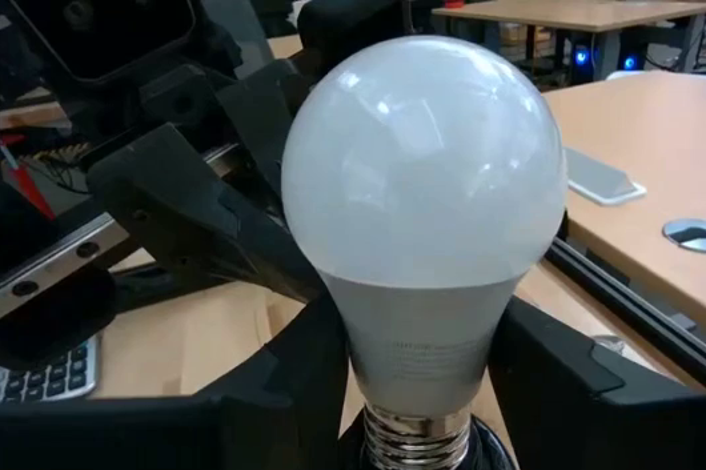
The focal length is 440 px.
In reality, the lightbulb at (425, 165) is 4.9 cm wide.
